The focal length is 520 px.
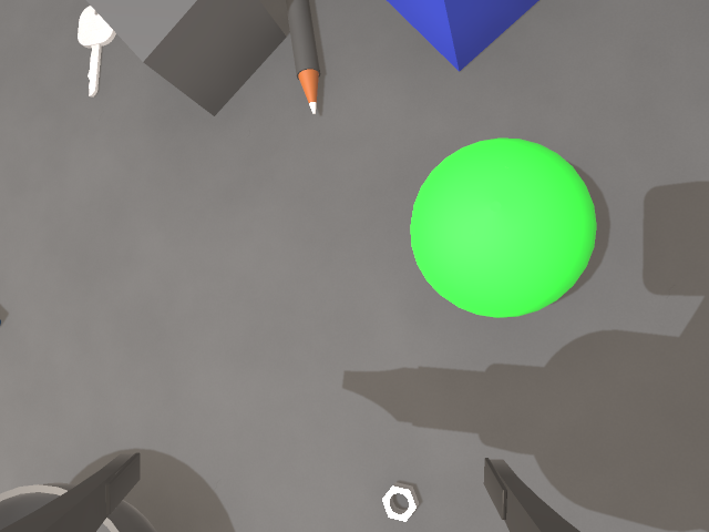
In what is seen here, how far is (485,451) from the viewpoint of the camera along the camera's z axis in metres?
0.22

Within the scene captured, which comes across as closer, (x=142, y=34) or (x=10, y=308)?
(x=142, y=34)

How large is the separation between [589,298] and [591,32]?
0.12m

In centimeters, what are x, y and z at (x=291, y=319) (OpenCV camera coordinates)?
(-3.0, 2.6, 25.3)

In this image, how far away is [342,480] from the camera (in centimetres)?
23.4

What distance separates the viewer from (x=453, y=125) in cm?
24.4

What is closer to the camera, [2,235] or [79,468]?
[79,468]

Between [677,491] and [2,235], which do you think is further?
[2,235]

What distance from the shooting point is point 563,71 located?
0.23 m

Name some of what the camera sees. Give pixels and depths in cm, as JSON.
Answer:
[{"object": "marker", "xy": [304, 48], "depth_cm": 26.0}, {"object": "nut", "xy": [391, 505], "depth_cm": 22.2}, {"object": "cube", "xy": [196, 42], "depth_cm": 24.2}, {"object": "key", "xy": [95, 40], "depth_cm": 31.4}, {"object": "ball", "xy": [503, 227], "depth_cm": 16.5}]

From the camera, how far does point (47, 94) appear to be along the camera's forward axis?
324 mm

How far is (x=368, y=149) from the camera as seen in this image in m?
0.26

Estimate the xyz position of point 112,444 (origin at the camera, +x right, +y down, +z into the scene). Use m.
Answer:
(-0.126, 0.093, 0.273)

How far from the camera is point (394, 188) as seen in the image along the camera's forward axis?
248 mm

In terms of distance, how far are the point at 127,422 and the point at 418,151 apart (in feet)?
0.66

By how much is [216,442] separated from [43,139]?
0.702 ft

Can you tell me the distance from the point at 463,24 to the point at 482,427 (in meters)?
0.17

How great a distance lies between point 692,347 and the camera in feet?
0.66
